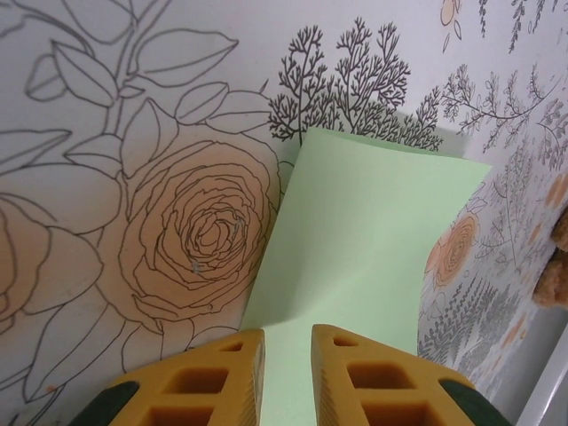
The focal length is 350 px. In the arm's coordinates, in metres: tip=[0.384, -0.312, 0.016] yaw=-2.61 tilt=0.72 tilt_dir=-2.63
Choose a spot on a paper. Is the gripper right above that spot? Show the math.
Paper: at (369, 204)
Going straight down, the gripper lands at: (277, 334)
Gap right in the picture ≈ 0.032 m
Gap up in the picture ≈ 0.030 m
Picture right, in the arm's axes = (cos(yaw), sin(yaw)) = (cos(-2.61), sin(-2.61)) = (-0.862, -0.507)
Picture up, in the arm's axes = (-sin(yaw), cos(yaw)) = (0.507, -0.862)
Move = gap right × picture right + gap up × picture up = 0.032 × (-0.862, -0.507) + 0.030 × (0.507, -0.862) = (-0.012, -0.042) m
New position = tip + move = (0.384, -0.312) + (-0.012, -0.042) = (0.372, -0.354) m
Distance to move = √((-0.012)² + (-0.042)²) = 0.044 m
Lined up (within 0.02 m)? 0.044 ≥ 0.02, so no
